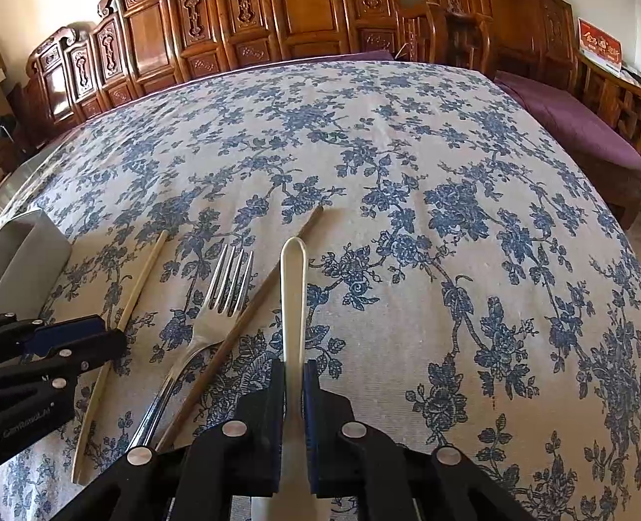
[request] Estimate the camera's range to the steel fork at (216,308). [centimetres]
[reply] 16.9
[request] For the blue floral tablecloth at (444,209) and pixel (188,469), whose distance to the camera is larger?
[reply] blue floral tablecloth at (444,209)
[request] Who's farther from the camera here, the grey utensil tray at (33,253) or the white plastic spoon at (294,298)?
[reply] grey utensil tray
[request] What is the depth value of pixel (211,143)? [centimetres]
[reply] 30.5
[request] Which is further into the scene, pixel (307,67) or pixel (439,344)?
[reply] pixel (307,67)
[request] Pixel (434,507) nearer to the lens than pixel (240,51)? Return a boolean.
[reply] true
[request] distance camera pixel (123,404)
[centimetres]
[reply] 13.2
